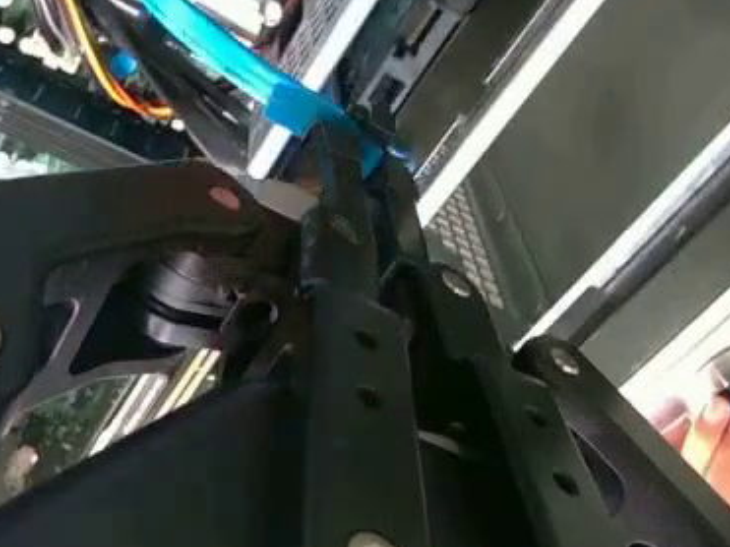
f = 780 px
Compared with the point at [22, 282], is the point at [140, 345] farther from the camera?
a: No b: Yes
b

What is the true 3D distance from the point at [638, 250] to the point at [22, 282]?
a: 235mm b: 147mm
b

Depth reading at the point at [638, 250]?
a: 274mm b: 186mm c: 599mm d: 406mm
b

the depth at the point at [58, 152]?
a: 945mm b: 1638mm c: 314mm d: 545mm
c

What depth does the camera see the point at [463, 337] at?
a: 212mm b: 61mm c: 33mm d: 114mm
d

Tell me the distance from the viewpoint to the point at [412, 244].
a: 1282mm b: 602mm c: 133mm d: 283mm
c

